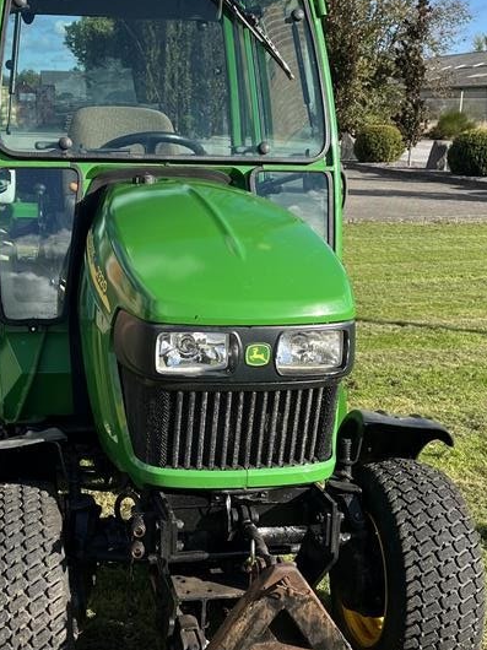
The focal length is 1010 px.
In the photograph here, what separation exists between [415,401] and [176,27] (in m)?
3.33

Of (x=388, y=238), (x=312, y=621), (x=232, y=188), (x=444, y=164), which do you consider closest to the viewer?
(x=312, y=621)

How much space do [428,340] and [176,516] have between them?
554cm

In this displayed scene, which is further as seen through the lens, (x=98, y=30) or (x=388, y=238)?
(x=388, y=238)

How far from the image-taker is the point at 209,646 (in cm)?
275

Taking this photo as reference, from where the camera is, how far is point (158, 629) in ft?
11.3

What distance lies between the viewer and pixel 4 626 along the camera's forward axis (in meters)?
2.89

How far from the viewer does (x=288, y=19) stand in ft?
12.9

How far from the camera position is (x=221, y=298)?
2797mm

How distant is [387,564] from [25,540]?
3.77ft

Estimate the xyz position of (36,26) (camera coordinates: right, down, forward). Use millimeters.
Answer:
(-803, -1158, 3885)

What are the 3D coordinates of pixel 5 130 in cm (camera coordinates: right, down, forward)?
(-89, -73, 375)

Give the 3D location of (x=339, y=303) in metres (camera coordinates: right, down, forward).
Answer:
(0.27, -0.06, 2.90)

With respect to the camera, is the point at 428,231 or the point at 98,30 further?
the point at 428,231

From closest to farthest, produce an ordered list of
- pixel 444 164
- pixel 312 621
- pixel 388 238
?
pixel 312 621, pixel 388 238, pixel 444 164

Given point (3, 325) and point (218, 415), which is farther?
point (3, 325)

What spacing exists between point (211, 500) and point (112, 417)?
44 centimetres

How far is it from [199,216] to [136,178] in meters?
0.61

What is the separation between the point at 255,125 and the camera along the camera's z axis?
13.1 ft

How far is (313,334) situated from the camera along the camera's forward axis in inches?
113

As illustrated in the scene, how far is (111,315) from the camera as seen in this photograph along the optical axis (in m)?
3.09

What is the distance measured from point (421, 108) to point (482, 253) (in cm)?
1892

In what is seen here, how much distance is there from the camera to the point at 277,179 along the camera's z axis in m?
3.90
